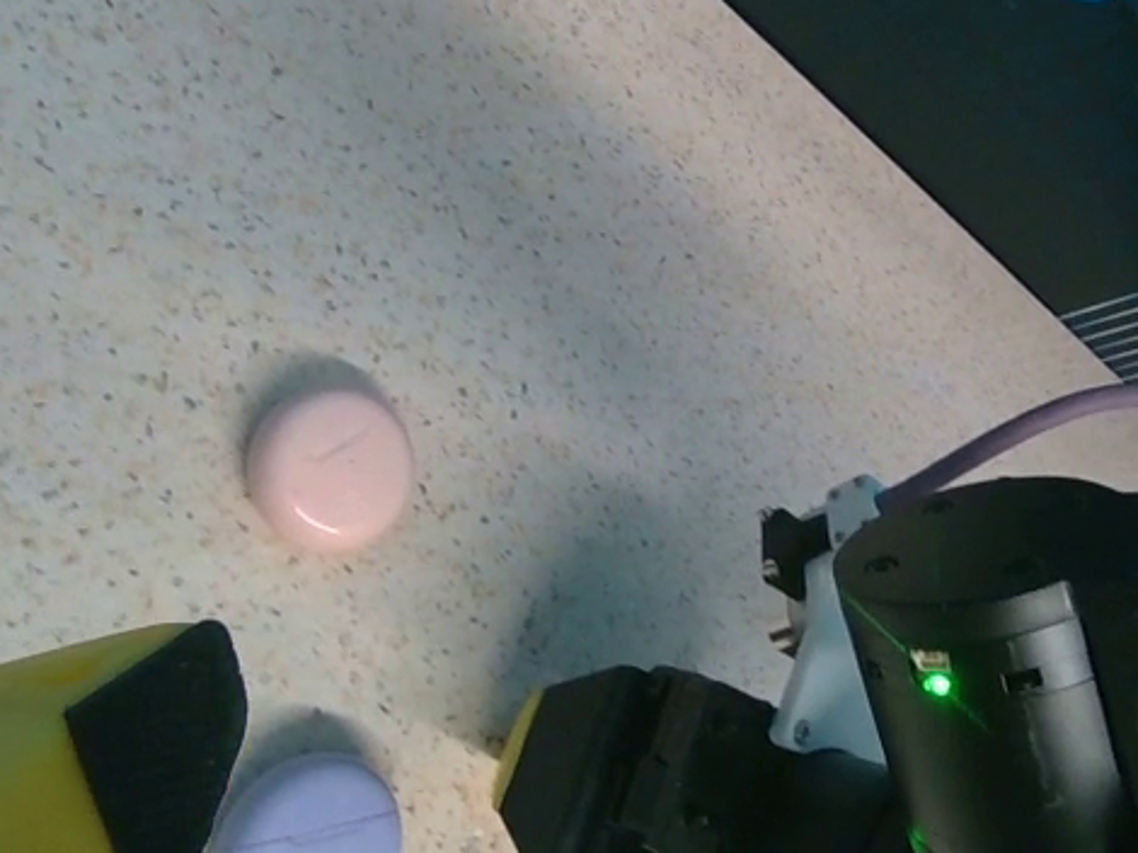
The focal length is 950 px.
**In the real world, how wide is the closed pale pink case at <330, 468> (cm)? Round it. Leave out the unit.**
5

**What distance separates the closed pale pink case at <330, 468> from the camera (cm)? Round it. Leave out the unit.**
27

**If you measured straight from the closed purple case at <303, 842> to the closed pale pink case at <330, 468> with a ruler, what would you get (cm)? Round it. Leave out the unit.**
10

